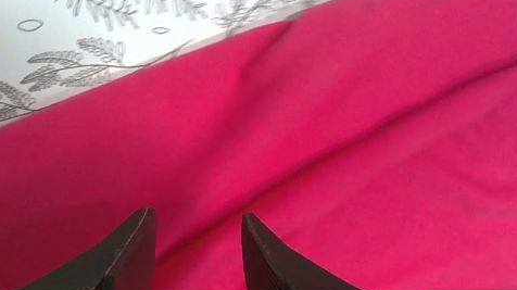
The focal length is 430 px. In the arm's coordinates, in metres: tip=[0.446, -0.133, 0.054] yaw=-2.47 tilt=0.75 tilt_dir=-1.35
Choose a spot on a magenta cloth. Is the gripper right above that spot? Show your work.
Magenta cloth: pixel (379, 124)
Spot straight below the gripper: (166, 196)
Error right in the picture ≈ 0.111 m
Error up in the picture ≈ 0.027 m
Picture right, in the arm's axes = (cos(yaw), sin(yaw)) = (cos(-2.47), sin(-2.47)) = (-0.783, -0.622)
Picture up, in the arm's axes = (-sin(yaw), cos(yaw)) = (0.622, -0.783)
Move = error right × picture right + error up × picture up = 0.111 × (-0.783, -0.622) + 0.027 × (0.622, -0.783) = (-0.070, -0.090) m
New position = tip + move = (0.446, -0.133) + (-0.070, -0.090) = (0.376, -0.223) m
Distance to move = √((-0.070)² + (-0.090)²) = 0.114 m
Lined up (within 0.02 m)? 0.114 ≥ 0.02, so no
